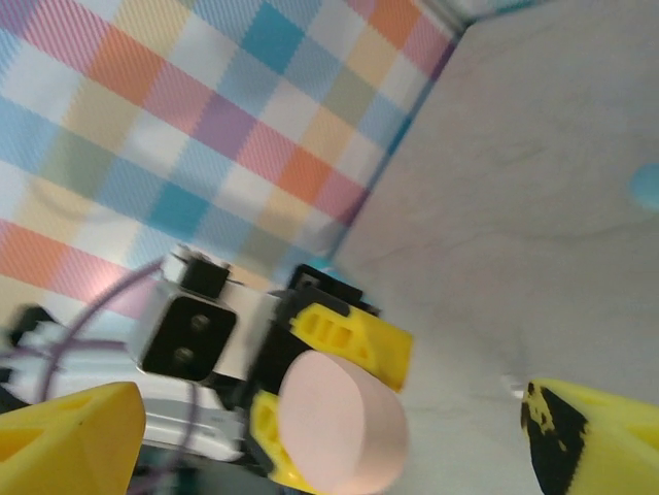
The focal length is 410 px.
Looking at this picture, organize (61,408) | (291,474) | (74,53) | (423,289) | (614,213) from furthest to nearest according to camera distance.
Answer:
(74,53) > (423,289) > (614,213) > (291,474) > (61,408)

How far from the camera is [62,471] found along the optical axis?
0.07m

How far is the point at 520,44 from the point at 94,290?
2.672 feet

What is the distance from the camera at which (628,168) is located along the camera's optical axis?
1.319 ft

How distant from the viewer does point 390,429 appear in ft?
0.44

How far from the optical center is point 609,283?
371 mm

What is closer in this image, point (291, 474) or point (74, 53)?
point (291, 474)

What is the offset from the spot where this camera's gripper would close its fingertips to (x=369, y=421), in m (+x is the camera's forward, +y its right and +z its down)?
(0.038, 0.013, 0.021)

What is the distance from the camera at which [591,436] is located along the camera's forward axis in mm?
69

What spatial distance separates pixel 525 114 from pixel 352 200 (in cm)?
38.0

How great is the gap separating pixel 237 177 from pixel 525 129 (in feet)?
1.58

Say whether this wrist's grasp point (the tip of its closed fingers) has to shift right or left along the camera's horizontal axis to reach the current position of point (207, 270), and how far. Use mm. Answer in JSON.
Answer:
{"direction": "left", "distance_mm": 62}

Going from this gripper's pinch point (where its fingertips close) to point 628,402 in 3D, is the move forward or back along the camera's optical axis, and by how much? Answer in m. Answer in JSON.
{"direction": "back", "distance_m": 0.017}

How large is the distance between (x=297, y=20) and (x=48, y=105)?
42.7 cm

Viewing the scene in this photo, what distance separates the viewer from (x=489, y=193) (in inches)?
21.29

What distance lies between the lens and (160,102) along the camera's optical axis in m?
0.67

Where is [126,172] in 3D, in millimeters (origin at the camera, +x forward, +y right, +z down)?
(678, -335, -128)

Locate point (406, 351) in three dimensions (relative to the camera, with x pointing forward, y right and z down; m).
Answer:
(0.174, 0.035, 0.044)

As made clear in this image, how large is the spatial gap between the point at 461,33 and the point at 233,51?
0.46 m

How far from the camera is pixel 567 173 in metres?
0.46

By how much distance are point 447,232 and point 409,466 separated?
12.04 inches

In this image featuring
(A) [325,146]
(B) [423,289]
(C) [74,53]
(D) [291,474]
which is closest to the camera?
(D) [291,474]

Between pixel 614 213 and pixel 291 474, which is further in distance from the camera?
pixel 614 213

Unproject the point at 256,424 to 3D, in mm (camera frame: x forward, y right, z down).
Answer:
(191, -32, 83)

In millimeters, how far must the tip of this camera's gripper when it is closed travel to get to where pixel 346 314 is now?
87

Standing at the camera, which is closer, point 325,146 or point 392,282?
point 392,282

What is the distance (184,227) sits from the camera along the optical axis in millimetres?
739
